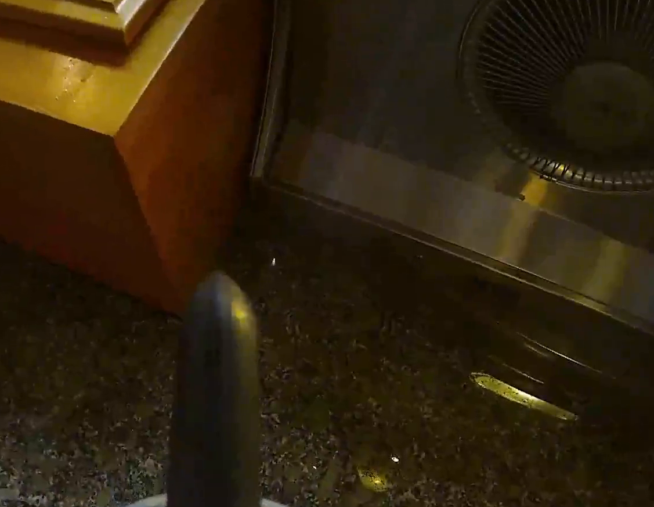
Input: Could you figure out which of the surface at 104,32 and the surface at 477,379 is farther away?
1: the surface at 104,32
2: the surface at 477,379
Output: 2
Input: Is the surface at 616,411 out past 30 centimetres from the camera?
1: Yes
2: No
Output: 1
Input: depth from camera for the surface at 218,87
1: 43.6 centimetres
2: 21.3 centimetres
3: 89.0 centimetres
Output: 1
Input: the depth at the surface at 526,42?
1: 64.1 centimetres
2: 42.3 centimetres
3: 27.9 centimetres
4: 97.1 centimetres
Output: 2
Input: how much deeper in the frame is the surface at 178,243 than the surface at 105,178
1: 11.0 centimetres
2: 16.2 centimetres
3: 34.8 centimetres
4: 23.7 centimetres
Output: 1
Input: What's the distance between the surface at 105,178 and the surface at 477,379?
1: 80.3 centimetres
2: 18.5 centimetres
3: 38.6 centimetres
Output: 3
